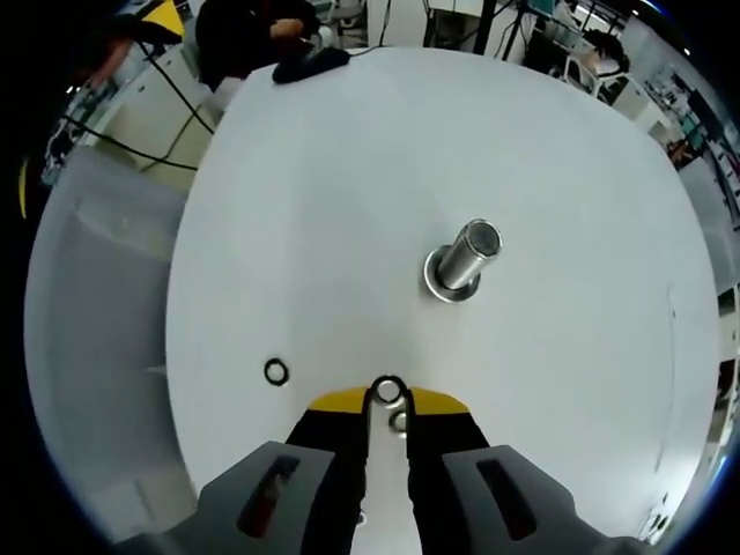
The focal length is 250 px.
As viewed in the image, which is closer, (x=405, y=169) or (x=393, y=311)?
(x=393, y=311)

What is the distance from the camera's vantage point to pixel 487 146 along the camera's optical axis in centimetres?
19.1

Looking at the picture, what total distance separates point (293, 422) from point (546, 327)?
188mm

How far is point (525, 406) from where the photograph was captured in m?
0.134

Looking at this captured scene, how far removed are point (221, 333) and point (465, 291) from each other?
0.553 ft

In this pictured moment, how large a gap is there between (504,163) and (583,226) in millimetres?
98

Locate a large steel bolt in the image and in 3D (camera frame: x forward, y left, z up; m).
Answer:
[463,260], at (0.106, -0.038, 0.010)

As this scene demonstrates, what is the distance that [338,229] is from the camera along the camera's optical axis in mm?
168

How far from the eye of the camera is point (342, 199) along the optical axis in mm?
175

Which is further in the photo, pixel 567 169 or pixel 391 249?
pixel 567 169

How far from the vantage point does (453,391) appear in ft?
0.457

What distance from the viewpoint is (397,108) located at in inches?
8.07

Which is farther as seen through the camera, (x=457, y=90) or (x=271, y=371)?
(x=457, y=90)

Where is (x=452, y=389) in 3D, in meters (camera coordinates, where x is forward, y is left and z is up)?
(0.140, -0.047, -0.066)

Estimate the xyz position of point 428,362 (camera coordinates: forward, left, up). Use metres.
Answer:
(0.145, -0.031, -0.049)

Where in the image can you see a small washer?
(390,390)

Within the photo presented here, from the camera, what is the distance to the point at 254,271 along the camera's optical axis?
162 mm

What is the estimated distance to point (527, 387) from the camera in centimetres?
13.7

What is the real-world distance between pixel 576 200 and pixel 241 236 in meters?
0.311
